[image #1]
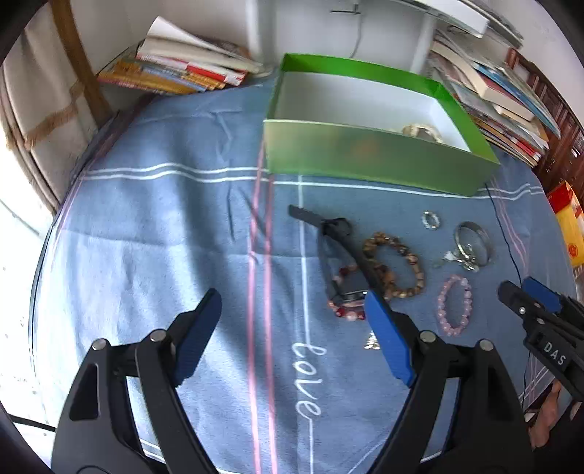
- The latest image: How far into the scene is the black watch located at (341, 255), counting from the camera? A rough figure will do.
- about 197 millimetres
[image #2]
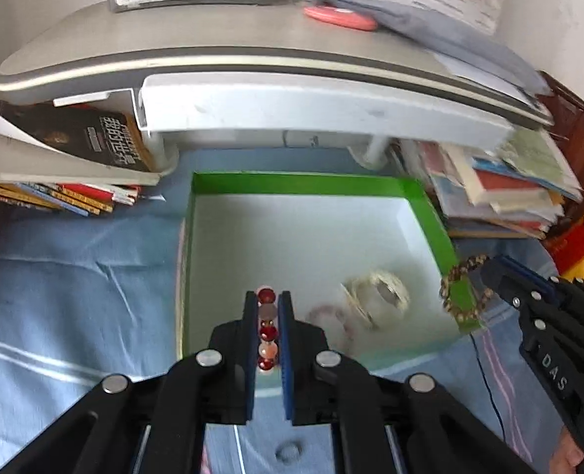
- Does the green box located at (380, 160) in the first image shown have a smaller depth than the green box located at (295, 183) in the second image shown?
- yes
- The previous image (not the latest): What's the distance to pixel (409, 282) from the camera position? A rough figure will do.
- about 184 millimetres
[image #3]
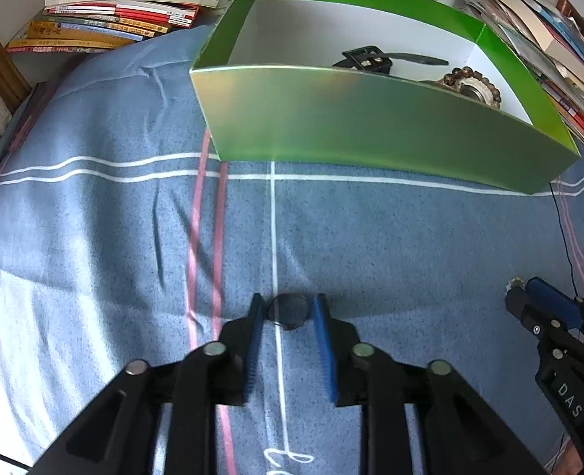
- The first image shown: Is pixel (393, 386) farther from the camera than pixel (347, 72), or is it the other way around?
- pixel (347, 72)
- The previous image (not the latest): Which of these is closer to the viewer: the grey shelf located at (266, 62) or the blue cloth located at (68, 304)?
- the grey shelf
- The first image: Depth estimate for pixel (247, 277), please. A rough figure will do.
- about 185 millimetres
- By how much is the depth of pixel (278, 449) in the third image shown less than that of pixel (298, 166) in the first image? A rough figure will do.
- 124 millimetres
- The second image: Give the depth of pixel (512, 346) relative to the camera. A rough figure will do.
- about 313 millimetres
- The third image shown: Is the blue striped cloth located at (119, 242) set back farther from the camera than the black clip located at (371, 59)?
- yes
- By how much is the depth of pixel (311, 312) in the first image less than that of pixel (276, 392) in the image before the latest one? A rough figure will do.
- 82 millimetres
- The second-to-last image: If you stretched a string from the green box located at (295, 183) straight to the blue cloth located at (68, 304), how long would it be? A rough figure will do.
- about 287 millimetres
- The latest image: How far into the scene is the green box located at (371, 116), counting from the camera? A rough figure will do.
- about 112 millimetres
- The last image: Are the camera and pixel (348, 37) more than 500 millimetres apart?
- no
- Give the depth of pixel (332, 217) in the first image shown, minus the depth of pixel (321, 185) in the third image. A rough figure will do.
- 63 millimetres
